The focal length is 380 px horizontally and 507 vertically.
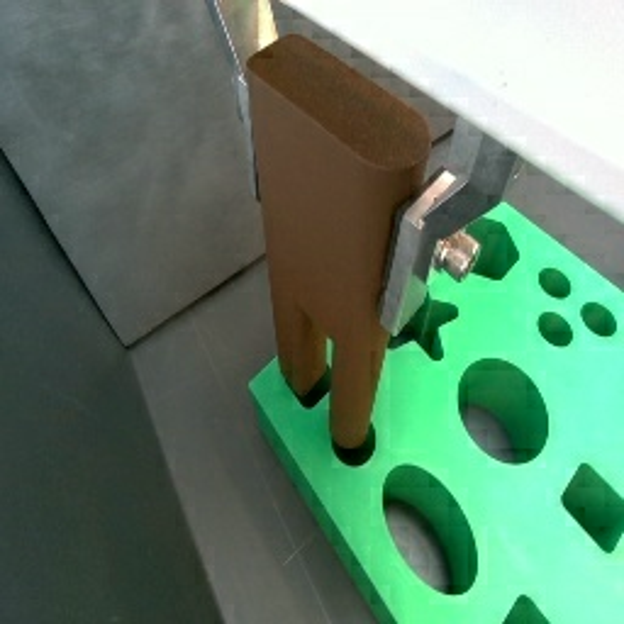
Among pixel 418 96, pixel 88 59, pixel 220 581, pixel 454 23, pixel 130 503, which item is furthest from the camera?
pixel 418 96

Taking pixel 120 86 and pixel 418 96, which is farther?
pixel 418 96

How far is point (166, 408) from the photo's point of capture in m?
0.293

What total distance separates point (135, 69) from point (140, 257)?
0.111 meters

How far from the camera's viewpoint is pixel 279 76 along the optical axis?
126 millimetres

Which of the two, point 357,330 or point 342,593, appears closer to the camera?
point 357,330

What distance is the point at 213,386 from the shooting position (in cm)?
30.0

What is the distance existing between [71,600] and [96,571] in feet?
0.064

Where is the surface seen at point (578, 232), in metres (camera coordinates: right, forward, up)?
(0.258, 0.355, 0.058)

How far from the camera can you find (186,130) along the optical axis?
1.043 ft

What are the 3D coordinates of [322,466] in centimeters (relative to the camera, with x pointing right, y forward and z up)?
(1.0, 21.8, -6.5)

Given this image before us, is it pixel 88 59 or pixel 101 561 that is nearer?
pixel 101 561

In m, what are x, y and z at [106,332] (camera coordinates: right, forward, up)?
(-0.156, 0.298, -0.011)

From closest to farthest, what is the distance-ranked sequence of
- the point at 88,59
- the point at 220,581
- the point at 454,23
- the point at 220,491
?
the point at 454,23
the point at 220,581
the point at 220,491
the point at 88,59

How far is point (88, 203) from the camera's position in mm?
295

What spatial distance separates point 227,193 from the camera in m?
0.336

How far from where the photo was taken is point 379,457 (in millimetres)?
218

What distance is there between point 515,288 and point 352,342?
0.555ft

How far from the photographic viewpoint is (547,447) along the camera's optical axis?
8.49 inches

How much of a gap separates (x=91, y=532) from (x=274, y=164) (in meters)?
0.149

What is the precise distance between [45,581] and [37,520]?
0.063 ft

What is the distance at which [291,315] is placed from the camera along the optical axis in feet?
0.636

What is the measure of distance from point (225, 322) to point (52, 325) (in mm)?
129
